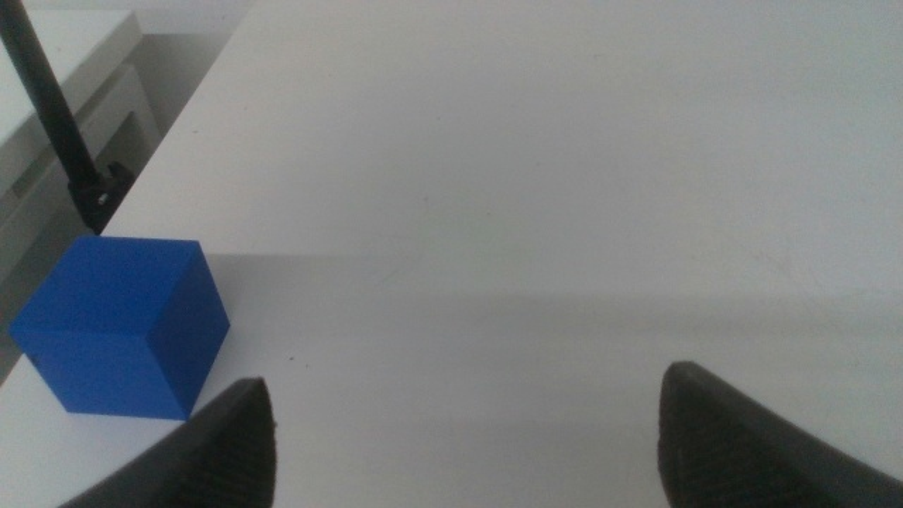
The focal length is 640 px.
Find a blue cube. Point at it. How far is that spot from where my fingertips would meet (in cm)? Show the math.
Where the fingertips would meet: at (478, 411), depth ≈ 11.9 cm
Blue cube: at (120, 325), depth ≈ 21.2 cm
Forward = object depth − fingertip depth = 21.2 − 11.9 = 9.3 cm
Right of the fingertips ≈ -11.5 cm
Down from the fingertips ≈ -0.6 cm
Straight-line distance = √(forward² + right² + down²) = √(9.3² + (-11.5)² + (-0.6)²) = 14.8 cm
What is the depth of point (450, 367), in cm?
25.4
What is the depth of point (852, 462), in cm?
8.1
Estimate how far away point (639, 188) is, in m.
0.34
